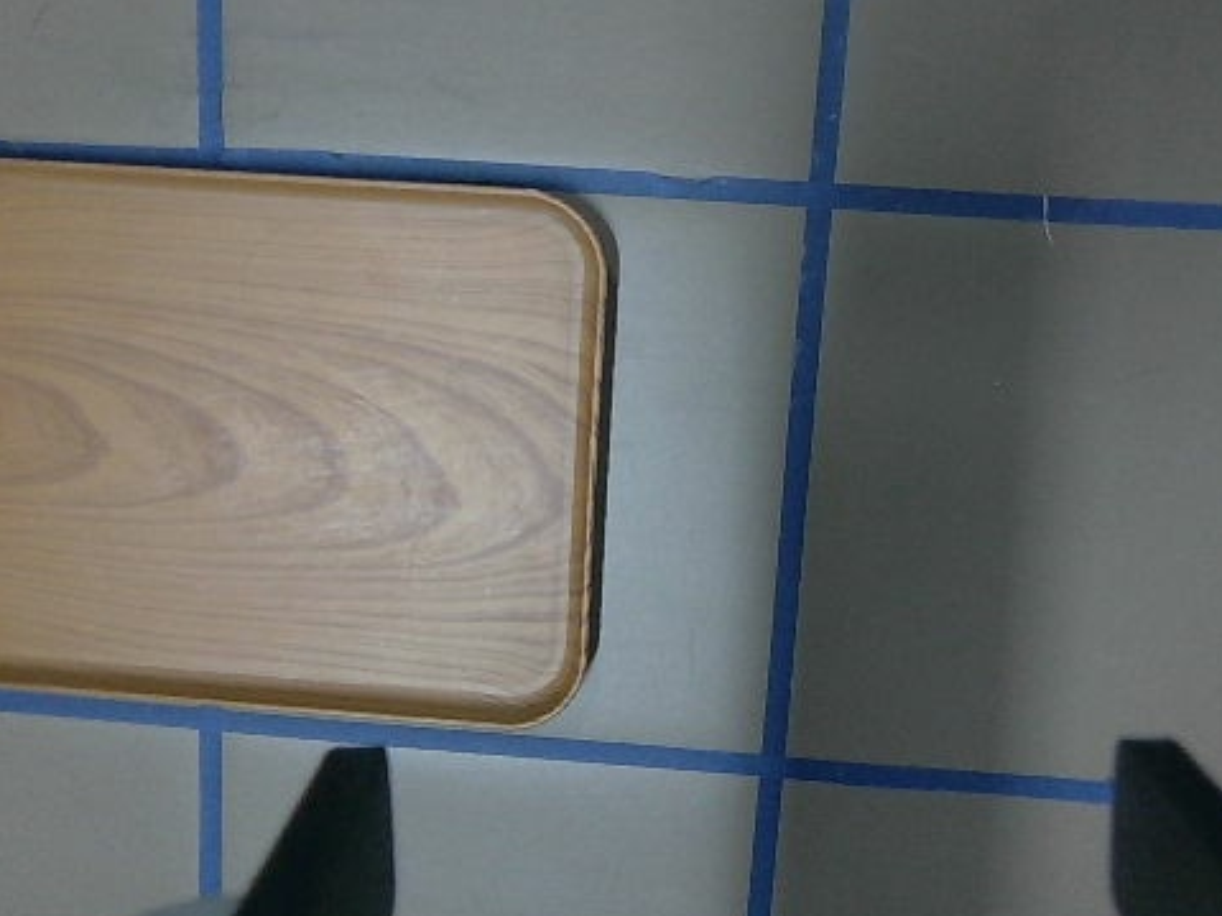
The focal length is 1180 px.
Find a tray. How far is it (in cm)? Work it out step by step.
Pixel: (228, 437)
Edge pixels: (204, 700), (236, 175)
Span in pixels = √((236 − 204)² + (700 − 175)²) = 526 px
Physical span ≈ 22.6 cm
Distance from the camera = focal length × physical span / span in pixels = 1180 × 22.6 / 526 = 50.7 cm
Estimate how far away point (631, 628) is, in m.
0.495
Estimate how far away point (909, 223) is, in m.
0.463
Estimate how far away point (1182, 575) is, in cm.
47.9
